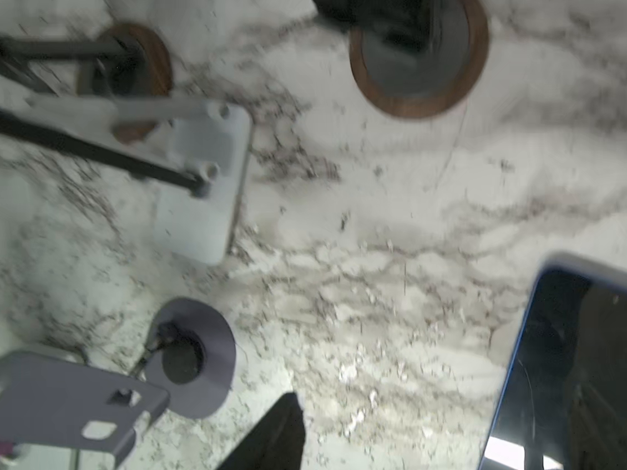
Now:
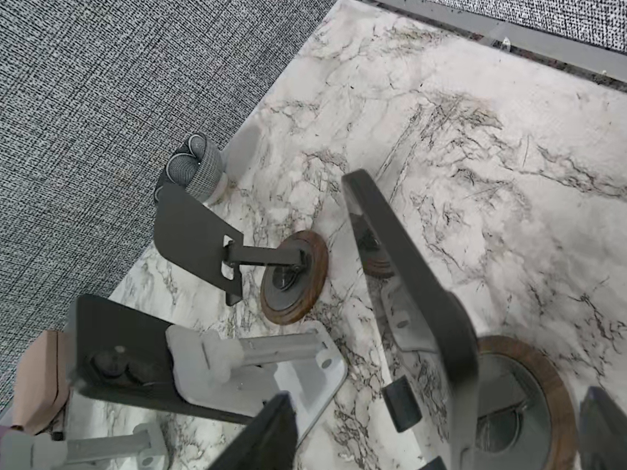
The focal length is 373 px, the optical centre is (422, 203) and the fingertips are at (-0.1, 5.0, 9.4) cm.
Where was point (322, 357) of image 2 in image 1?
[215, 107]
